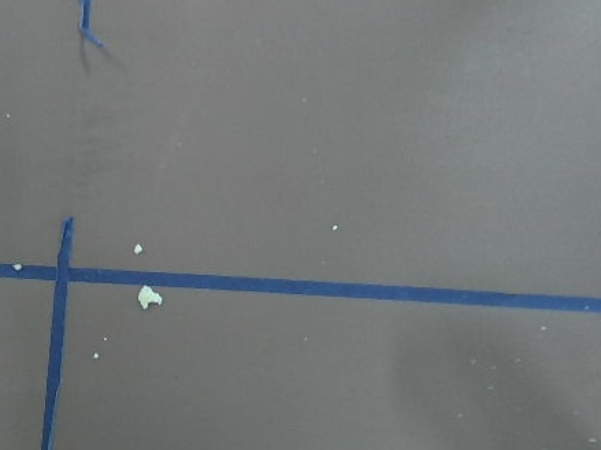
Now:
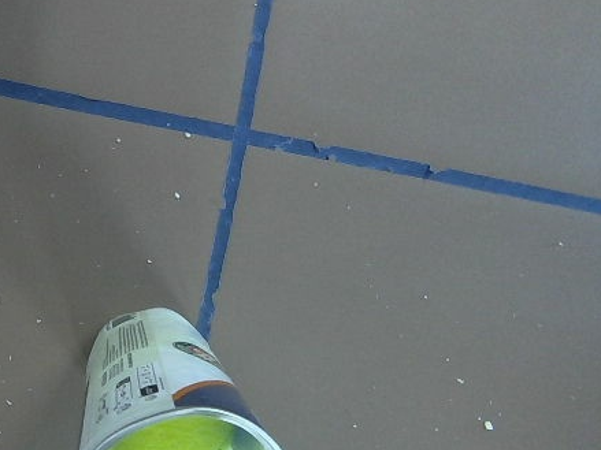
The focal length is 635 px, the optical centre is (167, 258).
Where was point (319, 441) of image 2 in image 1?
out of view
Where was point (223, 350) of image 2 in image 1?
out of view
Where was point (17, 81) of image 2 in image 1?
[442, 288]
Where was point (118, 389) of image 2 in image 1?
out of view
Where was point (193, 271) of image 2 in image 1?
out of view
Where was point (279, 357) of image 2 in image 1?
out of view
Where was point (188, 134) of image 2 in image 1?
out of view
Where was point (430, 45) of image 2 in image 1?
out of view
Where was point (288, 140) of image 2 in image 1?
out of view
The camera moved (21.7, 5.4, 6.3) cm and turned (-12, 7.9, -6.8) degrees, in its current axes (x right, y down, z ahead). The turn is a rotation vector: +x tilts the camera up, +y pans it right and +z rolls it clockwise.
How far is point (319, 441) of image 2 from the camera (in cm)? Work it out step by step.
Match in image 1: out of view, so can't triangulate
Estimated depth ~ 42.6 cm
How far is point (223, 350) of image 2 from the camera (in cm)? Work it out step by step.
Match in image 1: out of view, so can't triangulate
Estimated depth ~ 41.4 cm
